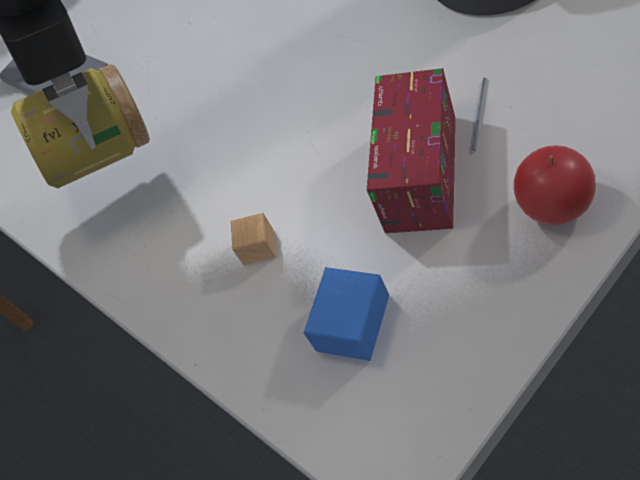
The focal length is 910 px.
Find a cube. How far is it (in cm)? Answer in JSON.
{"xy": [253, 239], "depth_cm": 81.4}
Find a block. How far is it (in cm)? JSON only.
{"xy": [347, 313], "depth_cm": 73.9}
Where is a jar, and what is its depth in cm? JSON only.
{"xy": [66, 140], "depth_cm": 78.3}
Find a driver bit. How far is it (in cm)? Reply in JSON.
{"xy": [479, 114], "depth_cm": 85.0}
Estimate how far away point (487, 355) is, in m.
0.729
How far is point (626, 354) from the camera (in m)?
1.521
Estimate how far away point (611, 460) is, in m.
1.440
